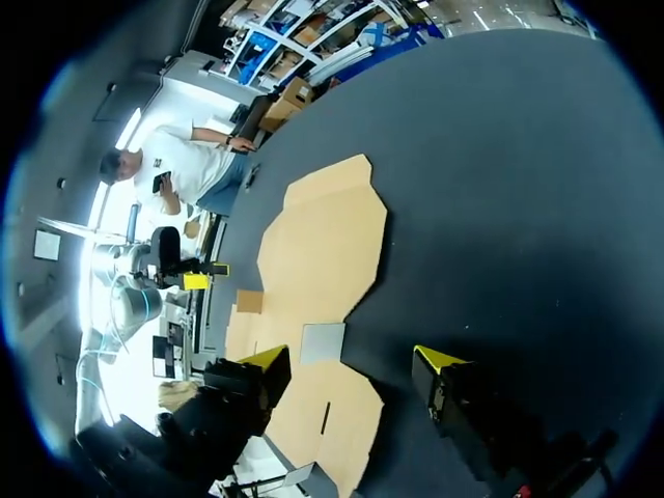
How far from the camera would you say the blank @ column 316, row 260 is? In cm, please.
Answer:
24.7 cm
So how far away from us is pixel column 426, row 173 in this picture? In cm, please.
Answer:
16.9 cm
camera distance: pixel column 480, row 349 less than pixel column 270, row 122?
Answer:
yes
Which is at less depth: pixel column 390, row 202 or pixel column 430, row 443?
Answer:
pixel column 430, row 443
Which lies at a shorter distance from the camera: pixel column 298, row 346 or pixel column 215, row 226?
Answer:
pixel column 298, row 346
